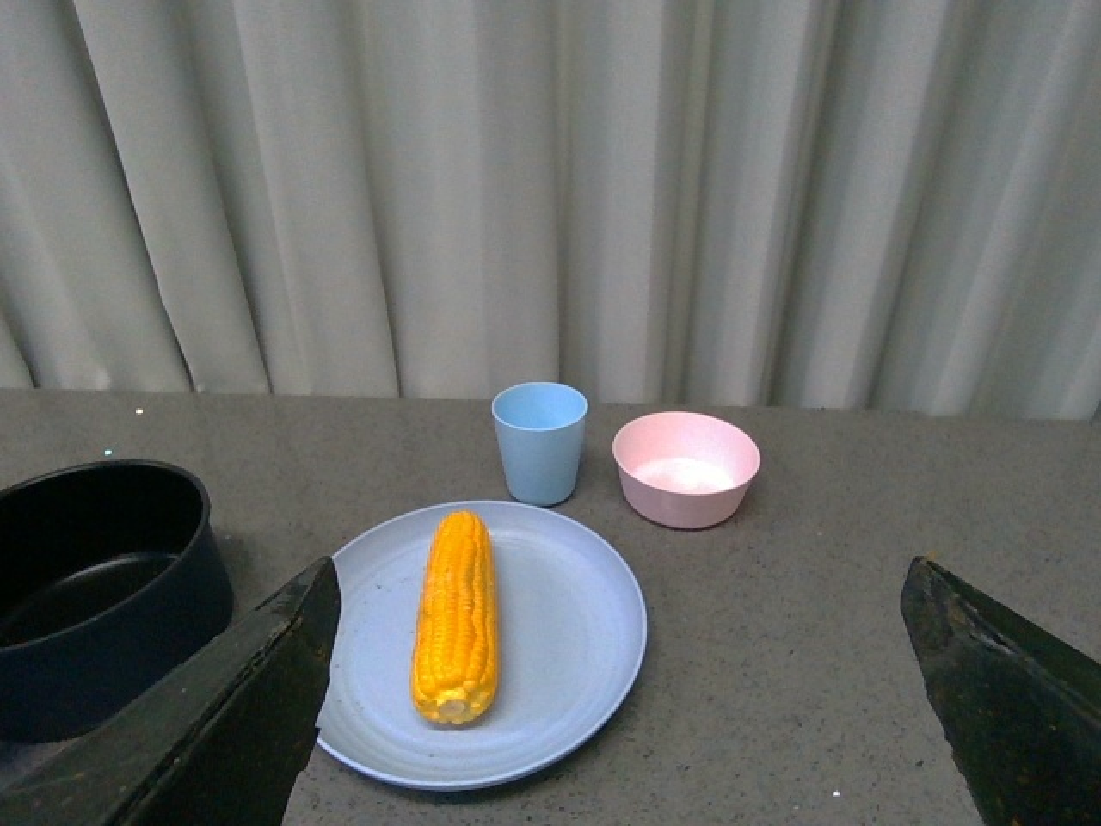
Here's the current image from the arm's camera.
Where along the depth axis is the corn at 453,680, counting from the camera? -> 14.5 inches
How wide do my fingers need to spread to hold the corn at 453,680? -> 1.8 inches
